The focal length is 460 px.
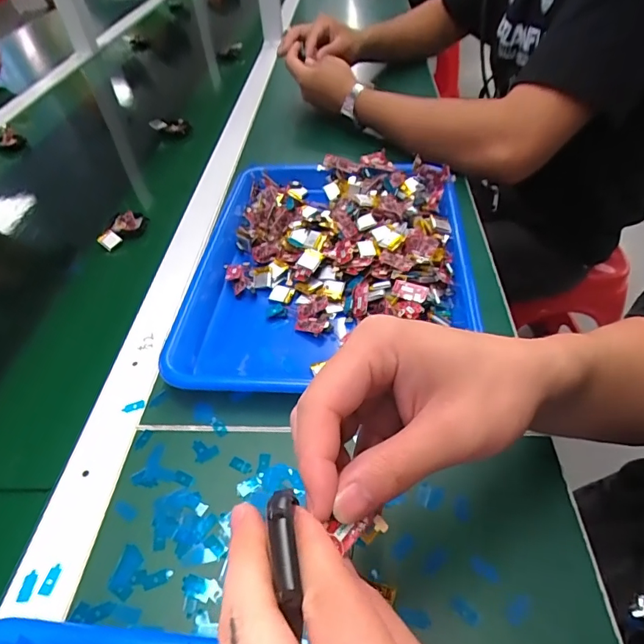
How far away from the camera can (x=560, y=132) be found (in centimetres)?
51.3

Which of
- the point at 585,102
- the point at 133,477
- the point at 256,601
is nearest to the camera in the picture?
the point at 256,601

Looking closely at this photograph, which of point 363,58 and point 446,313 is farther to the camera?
point 363,58

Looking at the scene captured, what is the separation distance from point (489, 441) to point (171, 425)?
0.241 m

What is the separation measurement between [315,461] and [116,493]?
0.662 ft

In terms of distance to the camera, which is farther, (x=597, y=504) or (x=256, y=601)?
(x=597, y=504)

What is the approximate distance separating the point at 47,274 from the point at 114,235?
801mm

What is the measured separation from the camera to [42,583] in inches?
10.63

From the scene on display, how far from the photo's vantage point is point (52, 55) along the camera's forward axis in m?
2.281

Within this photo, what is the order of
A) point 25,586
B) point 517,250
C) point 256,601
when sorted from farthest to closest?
point 517,250, point 25,586, point 256,601

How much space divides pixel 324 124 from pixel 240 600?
704 mm

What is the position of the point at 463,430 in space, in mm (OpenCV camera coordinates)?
(57, 44, 184)

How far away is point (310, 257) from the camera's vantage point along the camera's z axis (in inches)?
16.81

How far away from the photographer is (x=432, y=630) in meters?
0.244

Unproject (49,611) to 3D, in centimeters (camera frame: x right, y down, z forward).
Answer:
(-15.4, 16.4, 25.8)

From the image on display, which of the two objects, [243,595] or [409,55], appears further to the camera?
[409,55]

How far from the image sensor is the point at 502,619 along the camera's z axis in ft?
0.802

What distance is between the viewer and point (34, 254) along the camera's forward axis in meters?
1.142

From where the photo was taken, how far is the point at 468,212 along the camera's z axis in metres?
0.543

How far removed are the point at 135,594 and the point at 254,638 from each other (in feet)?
0.591

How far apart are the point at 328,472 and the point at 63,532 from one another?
0.216m

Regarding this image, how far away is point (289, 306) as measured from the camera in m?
0.411

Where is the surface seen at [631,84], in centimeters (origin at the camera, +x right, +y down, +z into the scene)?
(33.8, -25.9, 50.0)
